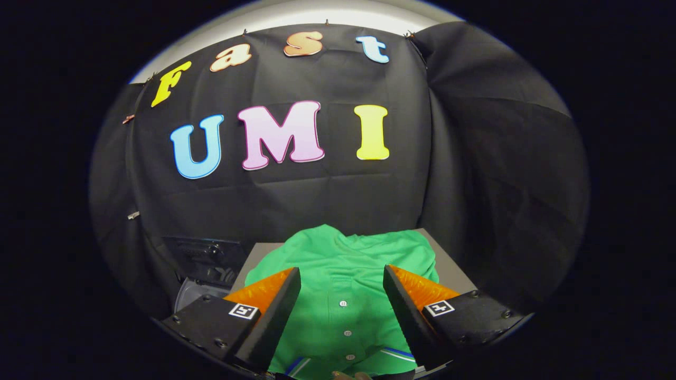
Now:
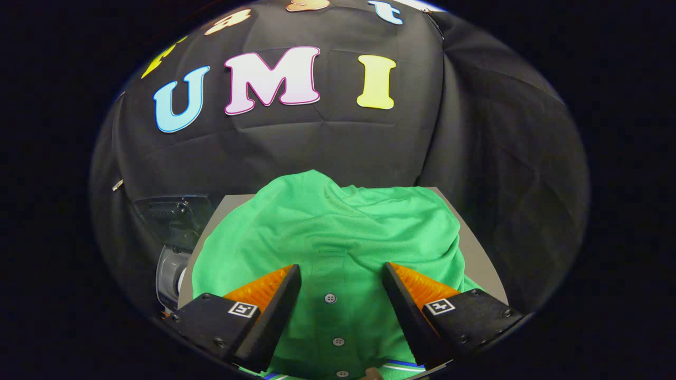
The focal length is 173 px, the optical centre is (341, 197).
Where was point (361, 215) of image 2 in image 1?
[363, 255]
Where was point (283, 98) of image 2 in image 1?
[293, 155]
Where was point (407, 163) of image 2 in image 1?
[408, 207]
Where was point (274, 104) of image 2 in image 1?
[286, 161]
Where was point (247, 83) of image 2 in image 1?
[260, 139]
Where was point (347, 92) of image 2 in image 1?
[348, 146]
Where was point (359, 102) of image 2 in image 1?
[359, 156]
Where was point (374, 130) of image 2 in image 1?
[374, 180]
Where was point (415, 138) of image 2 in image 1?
[412, 182]
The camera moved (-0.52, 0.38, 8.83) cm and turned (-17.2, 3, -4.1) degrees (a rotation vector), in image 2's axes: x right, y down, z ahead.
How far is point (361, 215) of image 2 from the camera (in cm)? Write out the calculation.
Match in image 1: (363, 255)
Lens distortion: too large to triangulate
Depth ≈ 16.4 cm
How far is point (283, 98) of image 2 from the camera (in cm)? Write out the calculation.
Match in image 1: (293, 155)
Lens distortion: too large to triangulate
Depth ≈ 49.9 cm
